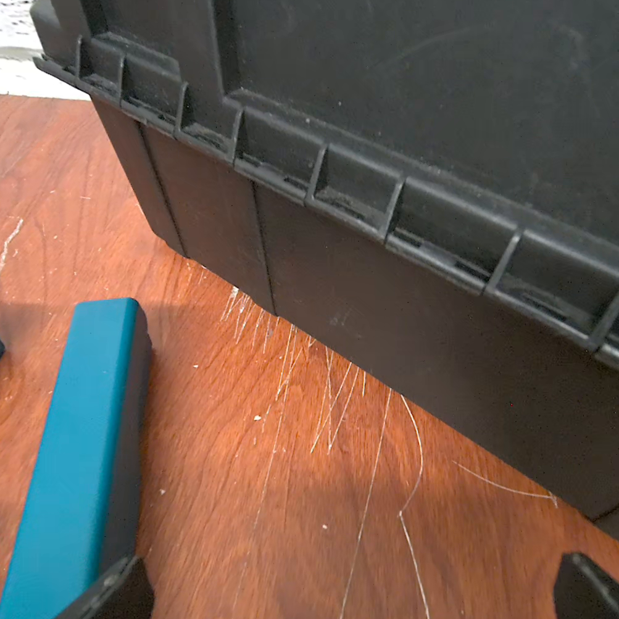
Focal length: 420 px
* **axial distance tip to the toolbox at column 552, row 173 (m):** 0.035
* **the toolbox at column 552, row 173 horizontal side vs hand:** right
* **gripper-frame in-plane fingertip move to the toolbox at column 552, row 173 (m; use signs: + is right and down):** 0.040, -0.079
